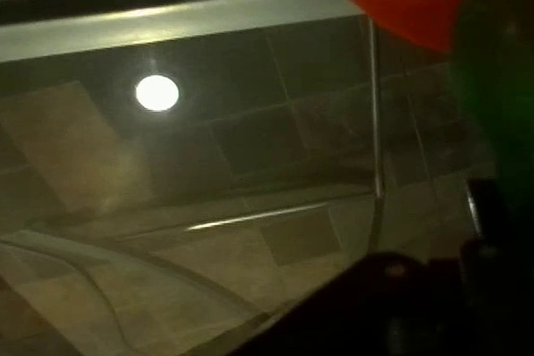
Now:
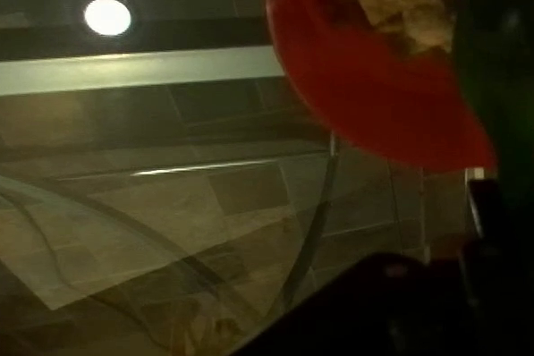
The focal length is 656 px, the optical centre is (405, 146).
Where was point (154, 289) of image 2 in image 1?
[214, 348]
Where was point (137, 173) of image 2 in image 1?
[193, 228]
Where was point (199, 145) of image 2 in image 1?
[249, 196]
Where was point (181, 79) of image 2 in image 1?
[220, 32]
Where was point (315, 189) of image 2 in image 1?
[364, 233]
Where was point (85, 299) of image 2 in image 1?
out of view
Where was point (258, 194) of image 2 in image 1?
[309, 243]
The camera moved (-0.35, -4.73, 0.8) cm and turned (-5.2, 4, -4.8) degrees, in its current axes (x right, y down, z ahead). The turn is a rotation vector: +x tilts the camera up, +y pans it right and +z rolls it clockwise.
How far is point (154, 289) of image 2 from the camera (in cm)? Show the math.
Same point in image 1: (214, 348)
Lens distortion: small
Without the rotation = (214, 348) rotated by (5.2, -4, 4.8) degrees = (154, 270)
Shift in y = 270 - 289 = -19 px
Pixels from centre = 270 - 146 = 124 px
Depth = (focal length * move down - pixels from centre * move ahead) / shift = (656 * (-4.73) - 124 * 0.8) / (-19) = (-3102.88 - 99.2) / (-19) = -3202.08 / (-19) = 168.5 cm
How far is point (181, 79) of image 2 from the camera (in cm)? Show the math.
Same point in image 1: (220, 32)
Lens distortion: small
Without the rotation = (220, 32) rotated by (5.2, -4, 4.8) degrees = (178, -52)
Shift in y = -52 - 79 = -131 px
Pixels from centre = -52 - 146 = -198 px
Depth = (focal length * move down - pixels from centre * move ahead) / shift = (656 * (-4.73) - (-198) * 0.8) / (-131) = (-3102.88 - (-158.4)) / (-131) = -2944.48 / (-131) = 22.5 cm
